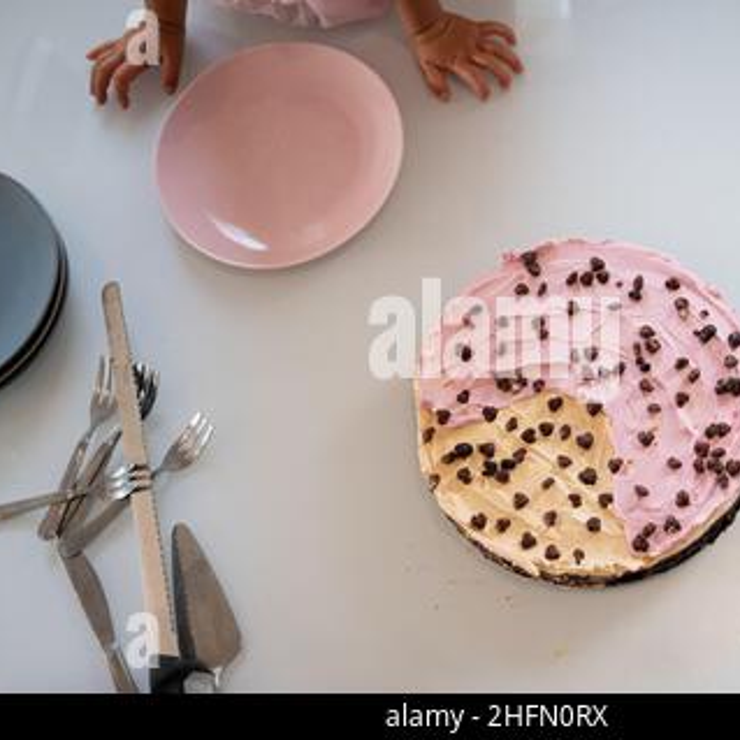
[request] Determine whether the pink ceramic plate at <279, 156> is wider than 100 mm. (Y/N)
[reply] Y
[request] Estimate how far from the lens the knife at <144, 497> is. In mm, please. Digits only.
[reply] 1143
[request] How long do you think the fork at <77, 455> is, in mm? Digits only.
[reply] 143
[request] Could you tell me how far apart the fork at <77, 455> and the knife at <144, 497> really are, in mm? Digits only.
[reply] 75
